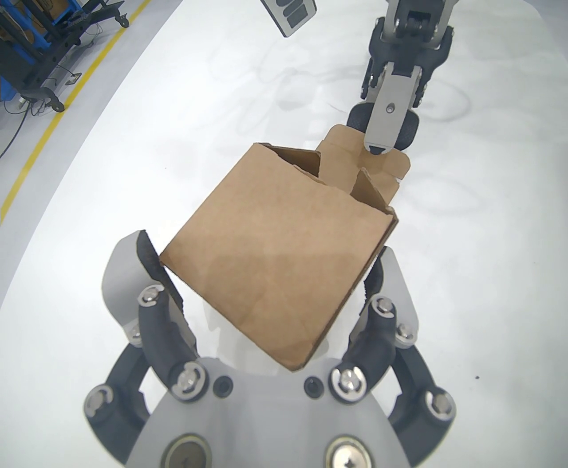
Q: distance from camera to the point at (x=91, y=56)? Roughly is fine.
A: about 1.55 m
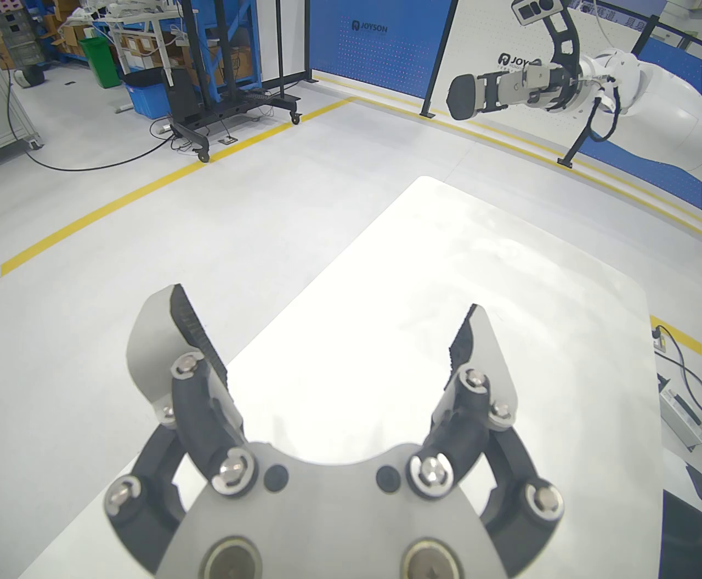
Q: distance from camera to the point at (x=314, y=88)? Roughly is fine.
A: about 2.98 m
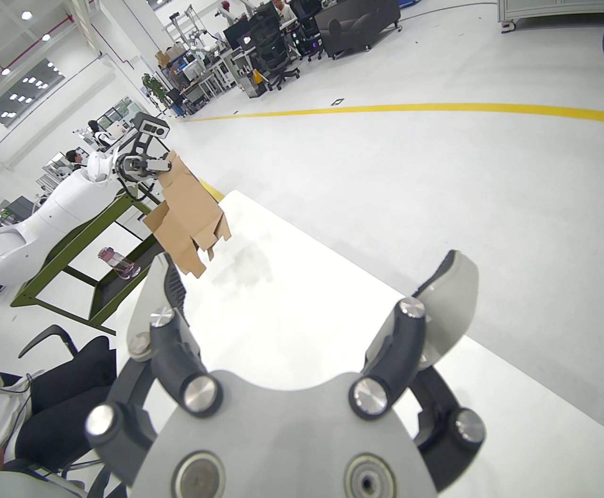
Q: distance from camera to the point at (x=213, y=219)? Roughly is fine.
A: about 0.43 m
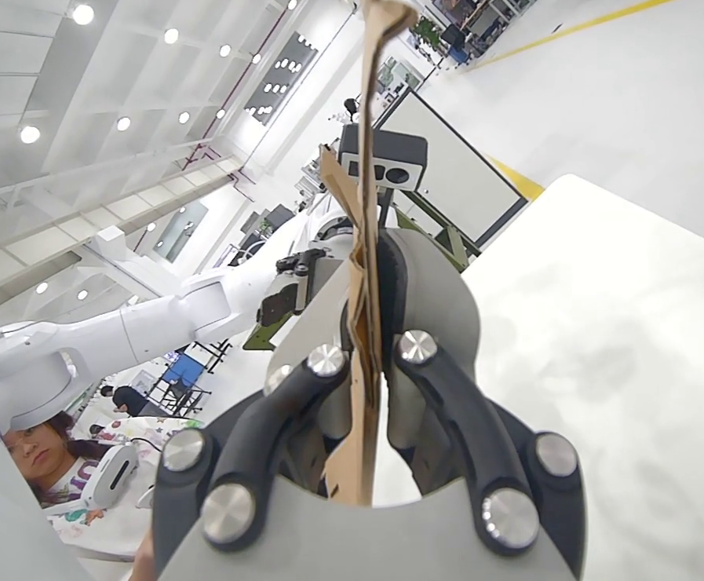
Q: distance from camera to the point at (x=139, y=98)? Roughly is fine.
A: about 5.00 m
